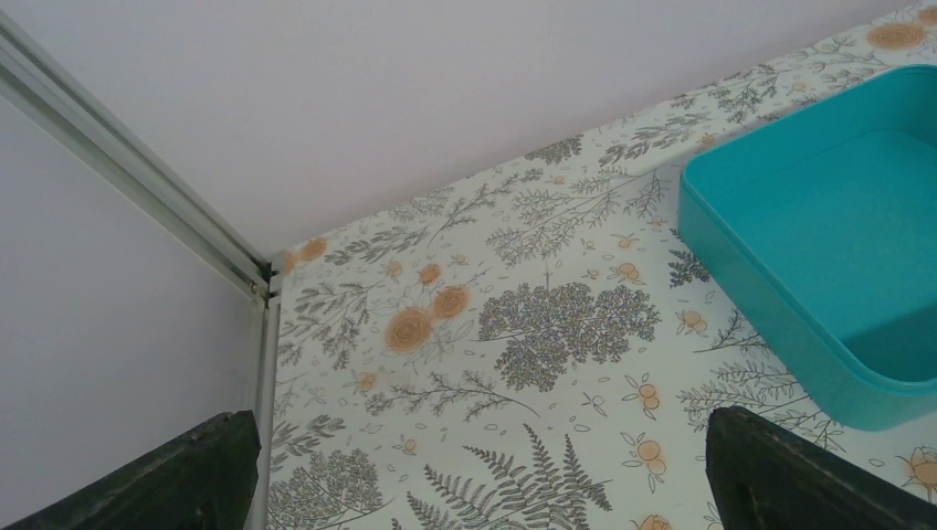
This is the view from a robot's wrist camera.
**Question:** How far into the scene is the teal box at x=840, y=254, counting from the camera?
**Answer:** 31.4 centimetres

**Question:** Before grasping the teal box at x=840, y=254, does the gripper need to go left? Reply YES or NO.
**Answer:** NO

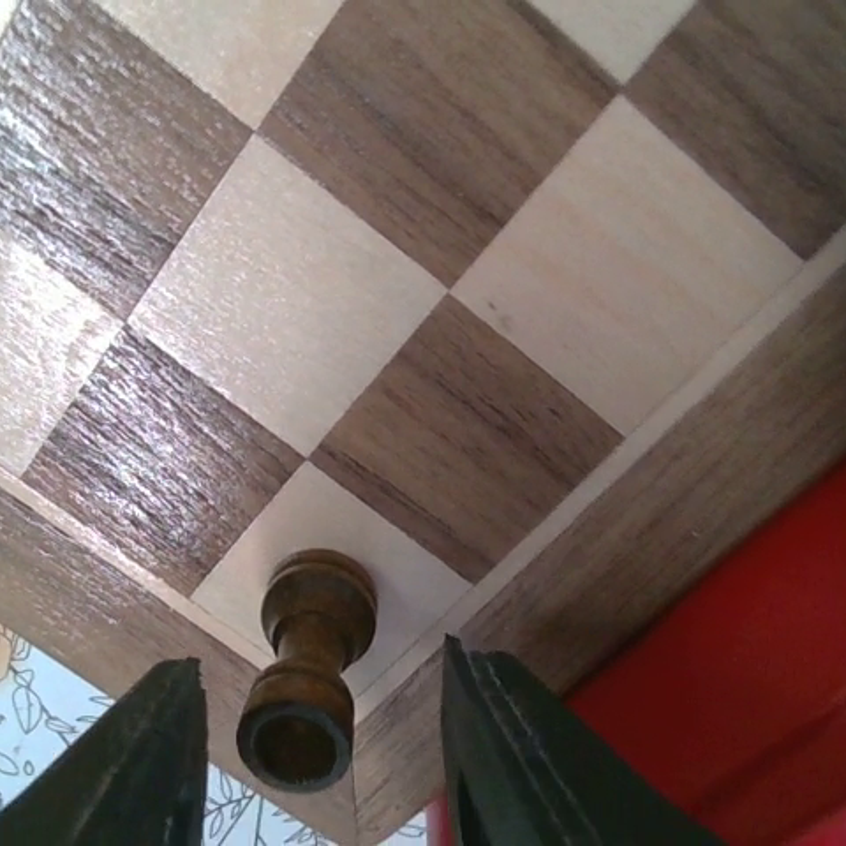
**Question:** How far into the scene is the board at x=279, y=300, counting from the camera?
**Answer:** 9.8 centimetres

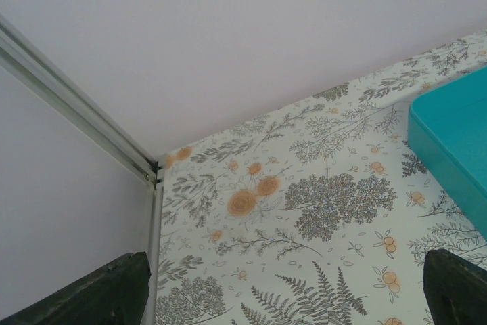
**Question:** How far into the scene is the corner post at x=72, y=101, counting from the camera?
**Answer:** 38.4 centimetres

